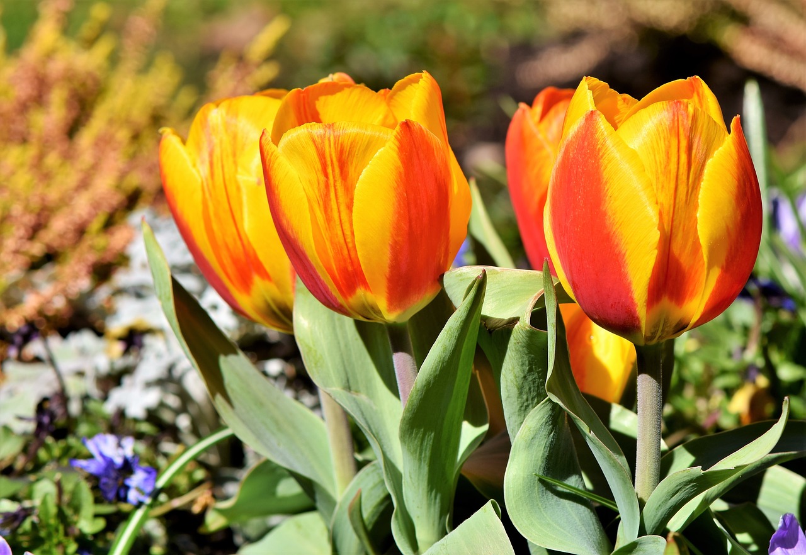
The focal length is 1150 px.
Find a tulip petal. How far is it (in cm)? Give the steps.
Location: (677, 196)
Edges: (672, 336), (675, 102)
Span in the image = √((675 − 672)² + (336 − 102)²) = 234 px
Actual span ≈ 5.7 cm
Distance from the camera = focal length × actual span / span in the image = 1150 × 5.7 / 234 = 28.0 cm
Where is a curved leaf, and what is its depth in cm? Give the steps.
Location: (244, 389)
Edges: (143, 224), (334, 505)
Span in the image = √((334 − 143)² + (505 − 224)²) = 340 px
Actual span ≈ 11.1 cm
Distance from the camera = focal length × actual span / span in the image = 1150 × 11.1 / 340 = 37.5 cm
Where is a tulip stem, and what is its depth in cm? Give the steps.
Location: (650, 417)
Edges: (643, 503), (651, 345)
Span in the image = √((651 − 643)² + (503 − 345)²) = 158 px
Actual span ≈ 4.2 cm
Distance from the camera = focal length × actual span / span in the image = 1150 × 4.2 / 158 = 30.6 cm
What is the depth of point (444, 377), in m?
0.310
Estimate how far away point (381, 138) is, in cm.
29.3
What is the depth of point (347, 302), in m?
0.309
